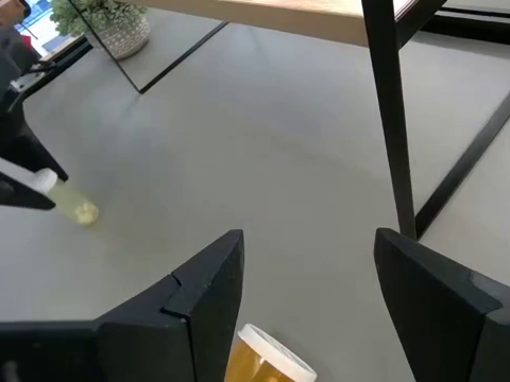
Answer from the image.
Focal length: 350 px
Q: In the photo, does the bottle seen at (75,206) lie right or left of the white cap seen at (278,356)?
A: Left
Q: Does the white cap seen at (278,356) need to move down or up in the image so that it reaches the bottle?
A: Up
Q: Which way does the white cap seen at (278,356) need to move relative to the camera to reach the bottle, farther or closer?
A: Farther
